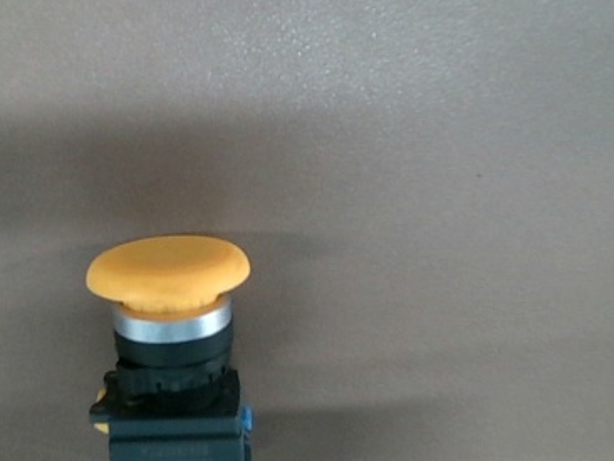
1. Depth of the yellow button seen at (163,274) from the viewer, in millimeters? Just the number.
153
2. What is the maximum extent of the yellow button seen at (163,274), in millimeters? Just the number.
39
